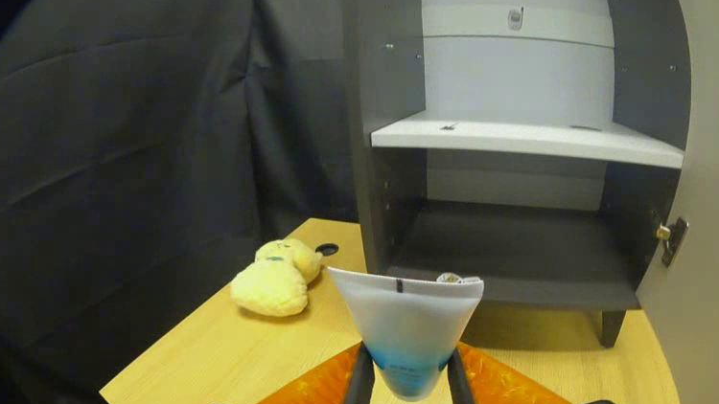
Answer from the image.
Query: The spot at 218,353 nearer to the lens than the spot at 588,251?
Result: No
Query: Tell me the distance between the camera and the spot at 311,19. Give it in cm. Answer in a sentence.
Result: It's 85.9 centimeters away.
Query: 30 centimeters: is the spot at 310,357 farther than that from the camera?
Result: Yes
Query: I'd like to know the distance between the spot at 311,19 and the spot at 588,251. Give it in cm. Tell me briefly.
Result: Estimated: 104.3 centimeters.
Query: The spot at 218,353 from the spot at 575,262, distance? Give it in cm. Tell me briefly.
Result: Approximately 52.9 centimeters.
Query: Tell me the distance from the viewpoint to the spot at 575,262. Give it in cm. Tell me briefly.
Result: Roughly 31.8 centimeters.
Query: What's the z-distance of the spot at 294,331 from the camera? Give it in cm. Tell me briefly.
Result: Close to 43.5 centimeters.
